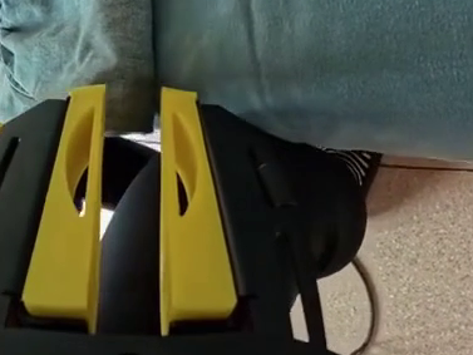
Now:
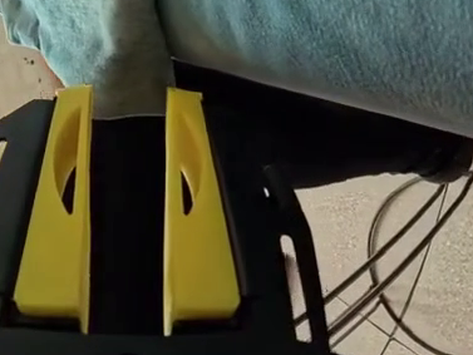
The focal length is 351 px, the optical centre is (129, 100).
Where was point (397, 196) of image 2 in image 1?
hidden
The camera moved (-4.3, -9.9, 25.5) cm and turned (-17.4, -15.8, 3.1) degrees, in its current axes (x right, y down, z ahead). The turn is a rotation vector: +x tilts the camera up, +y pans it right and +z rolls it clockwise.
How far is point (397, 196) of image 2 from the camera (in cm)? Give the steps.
In image 1: hidden, so can't triangulate
Estimated depth ≈ 59.7 cm
